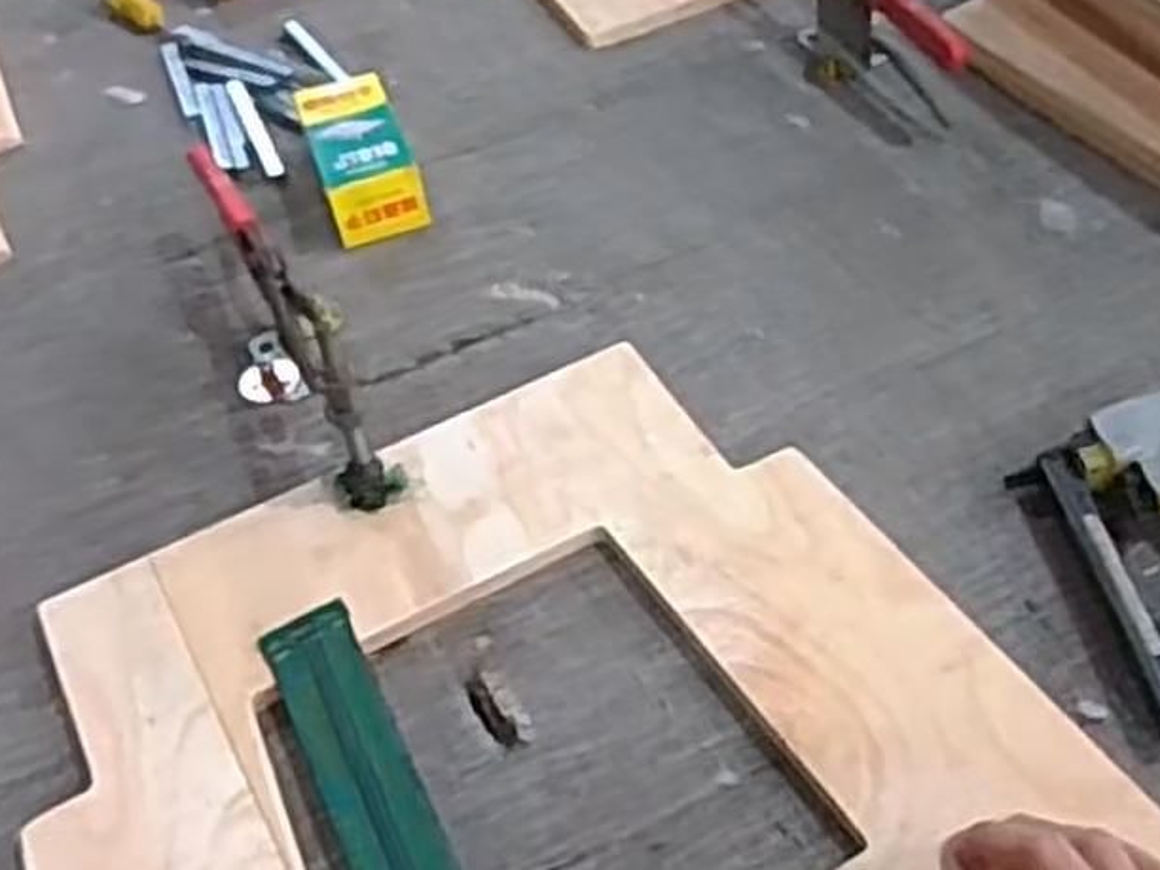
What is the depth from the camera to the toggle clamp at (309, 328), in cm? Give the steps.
Opposite edges: (205, 145), (371, 512)
Physical size across the view ≈ 24.5 cm
Size in pixels = √((371 − 205)² + (512 − 145)²) = 403 px
Focal length ≈ 1390 px
Depth = focal length × physical size ÷ size in pixels = 1390 × 24.5 ÷ 403 = 84.5 cm
